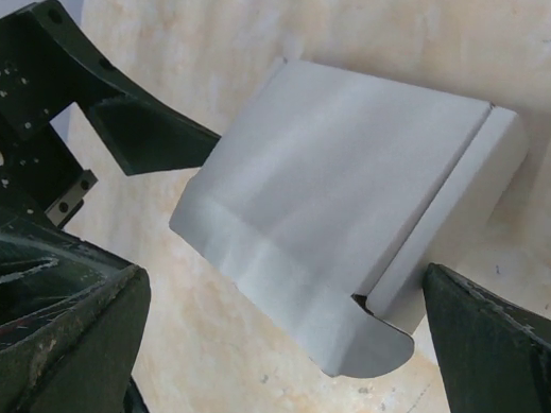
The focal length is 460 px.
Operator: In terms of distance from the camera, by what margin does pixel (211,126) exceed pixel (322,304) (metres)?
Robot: 0.190 m.
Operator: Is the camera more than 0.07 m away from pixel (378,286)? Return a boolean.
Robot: True
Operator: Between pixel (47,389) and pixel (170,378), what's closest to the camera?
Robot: Pixel (47,389).
